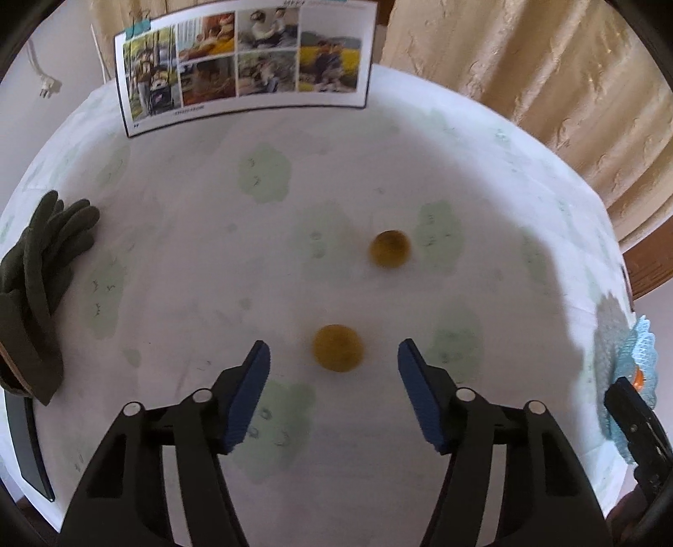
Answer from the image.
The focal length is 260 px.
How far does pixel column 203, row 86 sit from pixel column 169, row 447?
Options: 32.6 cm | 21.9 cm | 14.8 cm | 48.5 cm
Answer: 32.6 cm
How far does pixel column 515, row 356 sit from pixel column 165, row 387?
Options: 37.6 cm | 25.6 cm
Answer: 25.6 cm
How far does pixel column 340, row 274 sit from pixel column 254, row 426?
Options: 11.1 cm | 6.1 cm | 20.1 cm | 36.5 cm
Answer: 11.1 cm
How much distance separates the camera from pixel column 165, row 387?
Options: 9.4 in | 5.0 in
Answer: 5.0 in
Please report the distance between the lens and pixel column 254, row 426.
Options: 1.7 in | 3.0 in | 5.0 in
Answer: 5.0 in
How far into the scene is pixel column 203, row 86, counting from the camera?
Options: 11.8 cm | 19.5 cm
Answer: 19.5 cm
